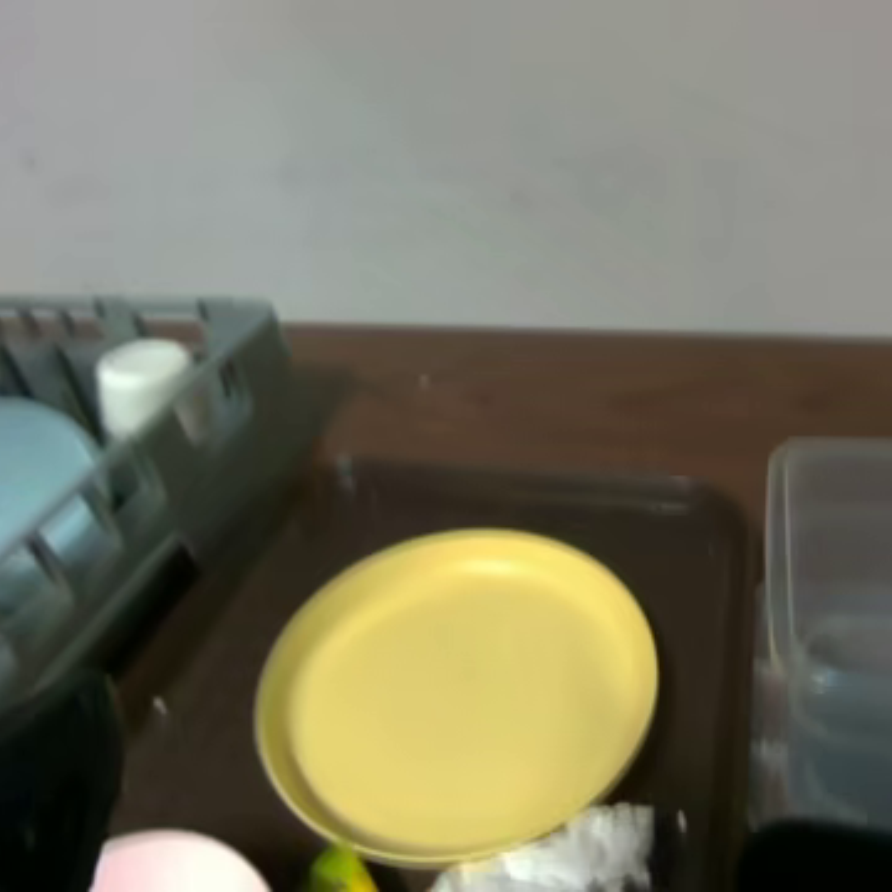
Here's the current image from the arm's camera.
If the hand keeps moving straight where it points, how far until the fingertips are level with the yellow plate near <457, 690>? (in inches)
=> About 8.9 inches along the axis.
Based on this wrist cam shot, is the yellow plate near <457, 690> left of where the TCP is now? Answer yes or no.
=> Yes.
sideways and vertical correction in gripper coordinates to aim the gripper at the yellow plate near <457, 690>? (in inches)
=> You'd move 0.9 inches left and 7.6 inches down.
